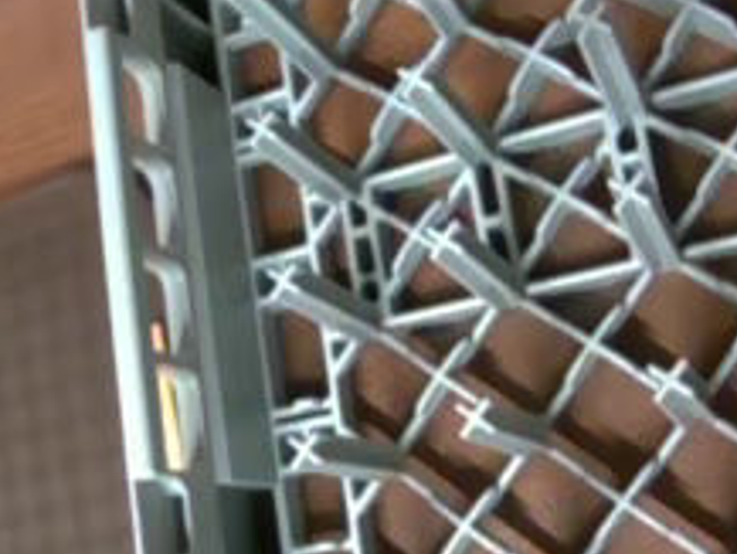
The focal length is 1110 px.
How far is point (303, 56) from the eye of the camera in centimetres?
43.4

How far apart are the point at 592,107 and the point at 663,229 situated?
5.9cm

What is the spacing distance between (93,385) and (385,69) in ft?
0.592

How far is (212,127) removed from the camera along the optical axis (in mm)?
443

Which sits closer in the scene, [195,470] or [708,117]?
[195,470]

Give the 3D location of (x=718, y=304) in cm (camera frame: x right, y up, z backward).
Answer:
(11.3, -1.0, -38.2)

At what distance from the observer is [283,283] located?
1.187 feet

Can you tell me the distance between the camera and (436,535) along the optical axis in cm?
39.9

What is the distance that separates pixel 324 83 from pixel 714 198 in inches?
6.02

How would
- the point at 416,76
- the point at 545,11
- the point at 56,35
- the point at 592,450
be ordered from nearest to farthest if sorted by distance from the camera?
the point at 416,76 < the point at 592,450 < the point at 545,11 < the point at 56,35

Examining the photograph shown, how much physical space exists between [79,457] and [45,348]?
0.053 metres

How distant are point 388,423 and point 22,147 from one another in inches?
9.07

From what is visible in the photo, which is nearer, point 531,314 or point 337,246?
point 531,314

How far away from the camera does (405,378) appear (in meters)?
0.415

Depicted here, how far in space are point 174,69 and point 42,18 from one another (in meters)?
0.138

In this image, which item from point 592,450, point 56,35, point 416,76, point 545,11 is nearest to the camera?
point 416,76

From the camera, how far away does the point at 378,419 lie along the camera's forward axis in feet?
1.369

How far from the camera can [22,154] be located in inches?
20.26

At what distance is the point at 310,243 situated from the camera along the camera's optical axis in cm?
43.2

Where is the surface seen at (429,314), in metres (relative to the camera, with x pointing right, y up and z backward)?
(0.021, -0.014, -0.411)

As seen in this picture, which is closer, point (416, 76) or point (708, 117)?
point (416, 76)

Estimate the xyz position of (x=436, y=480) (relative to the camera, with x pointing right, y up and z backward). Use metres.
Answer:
(0.023, -0.074, -0.402)

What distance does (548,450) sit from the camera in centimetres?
38.4
